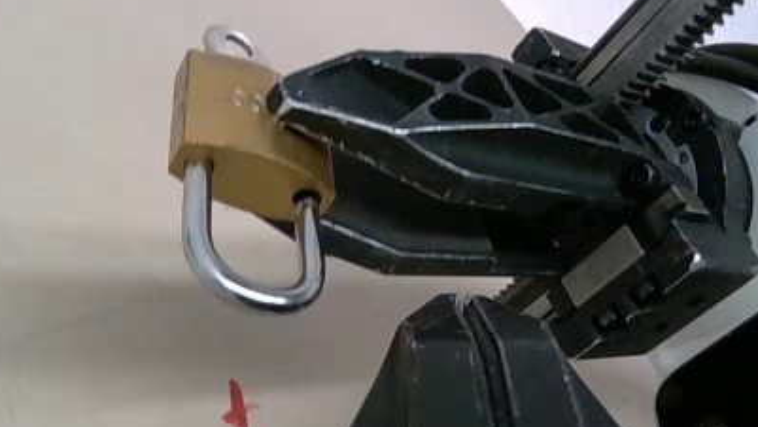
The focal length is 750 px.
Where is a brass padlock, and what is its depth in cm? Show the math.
Location: (233, 153)
Edges: (169, 163), (331, 175)
Size in pixels = sqrt((331 - 169)**2 + (175 - 163)**2) = 162 px
True size ~ 2.2 cm
Depth = focal length * true size / size in pixels = 750 * 2.2 / 162 = 10.2 cm
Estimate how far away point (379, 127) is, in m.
0.10
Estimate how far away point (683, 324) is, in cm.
13.9
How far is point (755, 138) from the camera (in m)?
0.15
